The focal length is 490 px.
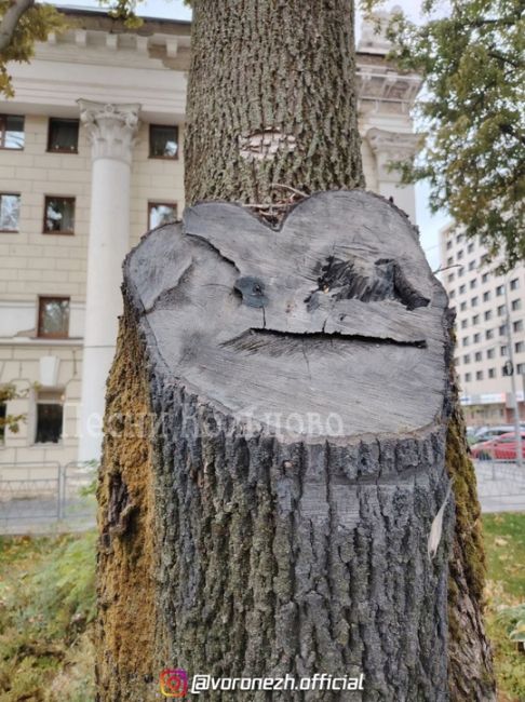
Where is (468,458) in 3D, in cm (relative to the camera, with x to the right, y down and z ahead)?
(73, 38, 174)

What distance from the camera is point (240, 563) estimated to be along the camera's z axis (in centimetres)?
101

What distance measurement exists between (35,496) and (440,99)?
35.8 feet

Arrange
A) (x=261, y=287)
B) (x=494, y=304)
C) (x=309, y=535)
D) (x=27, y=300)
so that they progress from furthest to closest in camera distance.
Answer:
1. (x=494, y=304)
2. (x=27, y=300)
3. (x=261, y=287)
4. (x=309, y=535)

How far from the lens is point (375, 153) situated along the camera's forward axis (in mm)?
13086

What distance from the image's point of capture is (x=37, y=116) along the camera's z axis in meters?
12.0

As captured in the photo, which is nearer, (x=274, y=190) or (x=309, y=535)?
(x=309, y=535)

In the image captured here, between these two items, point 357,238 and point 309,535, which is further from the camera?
point 357,238

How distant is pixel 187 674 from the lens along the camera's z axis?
3.58 ft

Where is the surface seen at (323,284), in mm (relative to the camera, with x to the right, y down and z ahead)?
(158, -172, 1265)

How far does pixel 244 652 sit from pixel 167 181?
41.6ft

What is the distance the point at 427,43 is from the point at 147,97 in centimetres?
660

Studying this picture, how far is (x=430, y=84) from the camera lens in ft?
29.0

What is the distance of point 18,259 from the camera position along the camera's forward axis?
1152 centimetres

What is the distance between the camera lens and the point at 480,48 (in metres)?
7.52

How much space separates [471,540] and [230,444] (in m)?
1.05

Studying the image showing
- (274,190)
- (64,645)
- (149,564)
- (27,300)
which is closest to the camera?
(149,564)

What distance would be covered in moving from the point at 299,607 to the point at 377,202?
1.10m

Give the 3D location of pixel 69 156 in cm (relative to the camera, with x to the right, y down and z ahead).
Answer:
(-476, -482, 1209)

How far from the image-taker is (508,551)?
5.61m

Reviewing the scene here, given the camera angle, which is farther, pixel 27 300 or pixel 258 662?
pixel 27 300

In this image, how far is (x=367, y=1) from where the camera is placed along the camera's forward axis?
587 centimetres

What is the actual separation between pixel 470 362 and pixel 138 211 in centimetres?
5183
